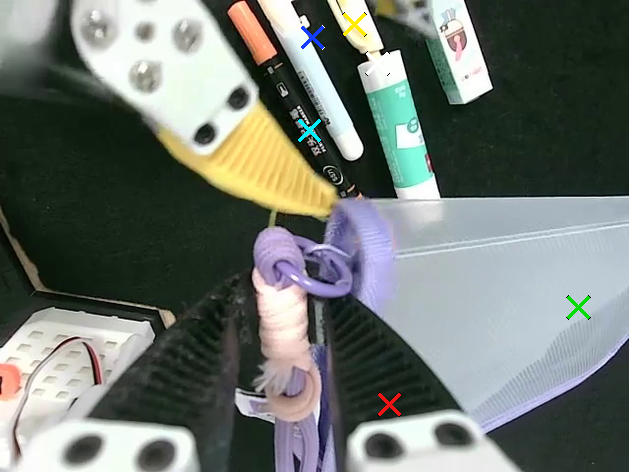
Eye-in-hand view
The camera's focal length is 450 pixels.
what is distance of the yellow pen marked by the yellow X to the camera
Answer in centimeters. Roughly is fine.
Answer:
20cm
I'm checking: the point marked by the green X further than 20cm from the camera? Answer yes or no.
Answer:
yes
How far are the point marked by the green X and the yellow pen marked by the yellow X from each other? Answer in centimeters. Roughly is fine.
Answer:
21cm
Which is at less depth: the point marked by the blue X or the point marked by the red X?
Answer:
the point marked by the red X
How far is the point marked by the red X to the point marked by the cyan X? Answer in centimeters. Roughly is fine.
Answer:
15cm
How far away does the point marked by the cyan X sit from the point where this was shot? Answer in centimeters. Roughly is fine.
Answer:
21cm
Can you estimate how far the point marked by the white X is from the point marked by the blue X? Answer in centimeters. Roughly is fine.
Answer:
3cm
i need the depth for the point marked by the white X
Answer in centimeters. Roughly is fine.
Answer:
20cm
